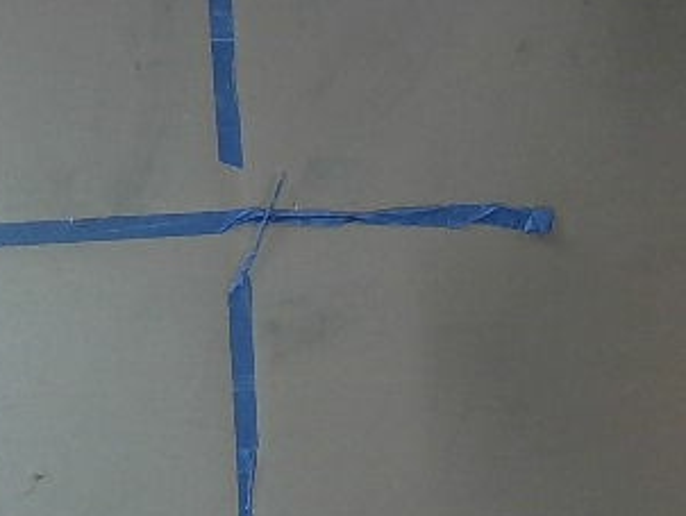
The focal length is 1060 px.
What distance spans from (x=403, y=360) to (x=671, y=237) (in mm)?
125

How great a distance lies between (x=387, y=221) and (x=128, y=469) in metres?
0.16

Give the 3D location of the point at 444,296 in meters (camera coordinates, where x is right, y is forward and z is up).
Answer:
(0.043, 0.458, -0.016)

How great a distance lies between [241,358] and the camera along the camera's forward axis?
1.497ft

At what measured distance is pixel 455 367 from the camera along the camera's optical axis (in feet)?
1.52

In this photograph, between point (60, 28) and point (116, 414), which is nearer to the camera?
point (60, 28)

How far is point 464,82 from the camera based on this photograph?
44.1 cm

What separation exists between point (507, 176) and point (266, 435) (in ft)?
0.50

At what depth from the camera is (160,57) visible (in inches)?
16.88

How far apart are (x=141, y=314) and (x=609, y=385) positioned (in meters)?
0.20

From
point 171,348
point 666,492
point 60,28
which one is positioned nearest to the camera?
point 60,28

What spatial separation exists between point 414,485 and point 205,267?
0.439ft

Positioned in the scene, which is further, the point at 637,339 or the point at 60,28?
the point at 637,339

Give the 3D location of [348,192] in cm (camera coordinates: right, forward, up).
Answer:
(0.2, 44.6, 2.8)

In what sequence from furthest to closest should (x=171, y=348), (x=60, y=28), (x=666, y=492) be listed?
(x=666, y=492)
(x=171, y=348)
(x=60, y=28)

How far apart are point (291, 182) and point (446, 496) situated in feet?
0.51

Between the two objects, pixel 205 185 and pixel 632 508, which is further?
pixel 632 508

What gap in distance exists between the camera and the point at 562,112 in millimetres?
447

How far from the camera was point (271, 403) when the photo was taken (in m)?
0.46

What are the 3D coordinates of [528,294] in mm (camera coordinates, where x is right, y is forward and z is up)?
(79, 461, -15)

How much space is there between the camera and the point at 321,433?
46.6 centimetres

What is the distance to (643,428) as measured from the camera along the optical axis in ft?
1.56

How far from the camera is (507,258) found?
1.500 feet
